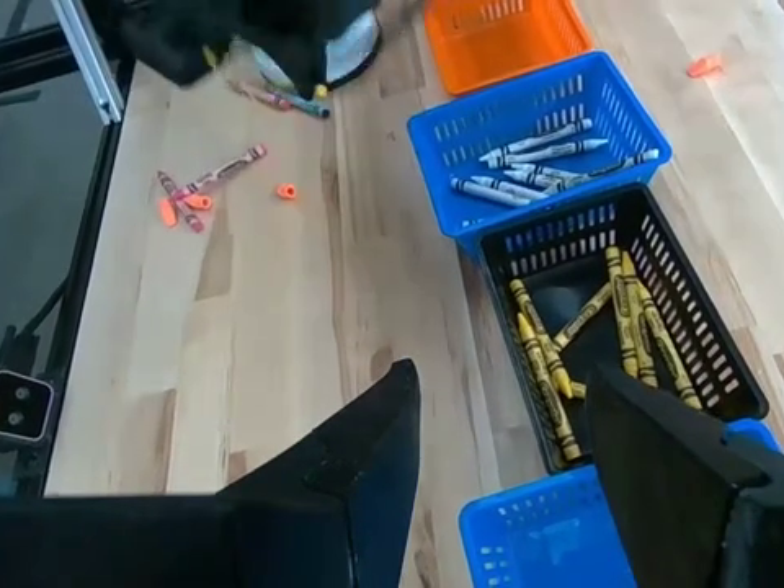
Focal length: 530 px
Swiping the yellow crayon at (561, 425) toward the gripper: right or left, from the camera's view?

left

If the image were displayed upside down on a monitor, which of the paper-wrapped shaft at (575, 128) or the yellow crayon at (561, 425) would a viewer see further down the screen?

the paper-wrapped shaft

